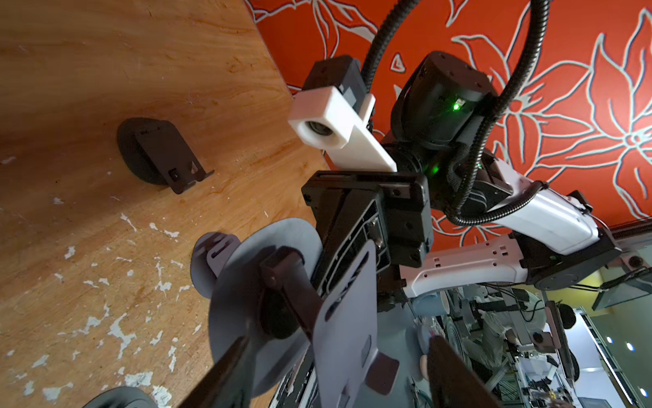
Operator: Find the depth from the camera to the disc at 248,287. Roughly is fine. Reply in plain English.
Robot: About 13 centimetres.
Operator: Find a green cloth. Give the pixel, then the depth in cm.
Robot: The camera can't see the green cloth from here.
